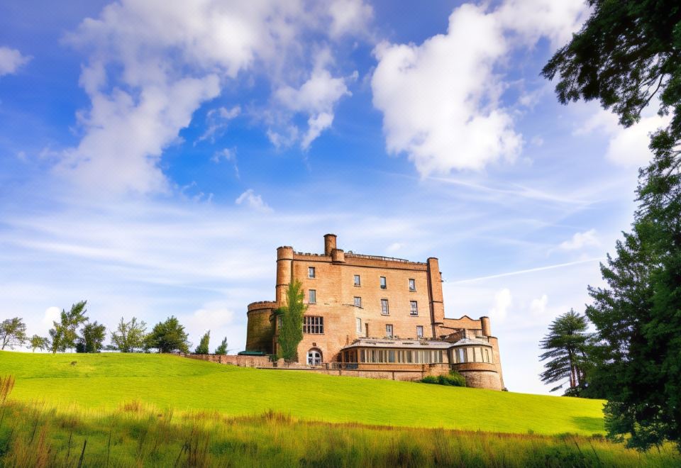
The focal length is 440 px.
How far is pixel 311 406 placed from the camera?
25.1 m

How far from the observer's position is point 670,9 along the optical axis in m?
9.77

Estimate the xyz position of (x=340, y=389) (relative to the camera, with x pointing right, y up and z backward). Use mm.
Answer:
(-26, -11343, -32344)

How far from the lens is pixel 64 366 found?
1309 inches

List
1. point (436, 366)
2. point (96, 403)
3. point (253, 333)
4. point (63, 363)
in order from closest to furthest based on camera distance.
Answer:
point (96, 403), point (63, 363), point (436, 366), point (253, 333)

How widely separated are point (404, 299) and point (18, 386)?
4591cm

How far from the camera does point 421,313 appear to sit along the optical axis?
6228 cm

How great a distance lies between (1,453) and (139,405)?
7.17m

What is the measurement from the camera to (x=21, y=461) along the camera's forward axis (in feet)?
22.1

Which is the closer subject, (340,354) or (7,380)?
(7,380)

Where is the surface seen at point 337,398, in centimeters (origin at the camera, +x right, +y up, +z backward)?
(-21, -1069, -2889)

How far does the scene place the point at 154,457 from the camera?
867 centimetres

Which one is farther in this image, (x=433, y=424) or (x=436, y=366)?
(x=436, y=366)

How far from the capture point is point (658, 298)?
10.4 m

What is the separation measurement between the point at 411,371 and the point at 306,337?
1295cm

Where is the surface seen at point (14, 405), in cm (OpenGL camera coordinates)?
(-890, -468, -1212)

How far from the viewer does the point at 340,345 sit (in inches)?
2066

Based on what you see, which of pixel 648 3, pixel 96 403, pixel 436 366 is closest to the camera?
pixel 648 3

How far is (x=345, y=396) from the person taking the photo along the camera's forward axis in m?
30.1

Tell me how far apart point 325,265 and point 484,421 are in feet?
117

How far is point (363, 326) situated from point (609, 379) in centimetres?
4624

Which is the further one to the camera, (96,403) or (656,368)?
(96,403)

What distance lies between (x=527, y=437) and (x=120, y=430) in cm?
1449
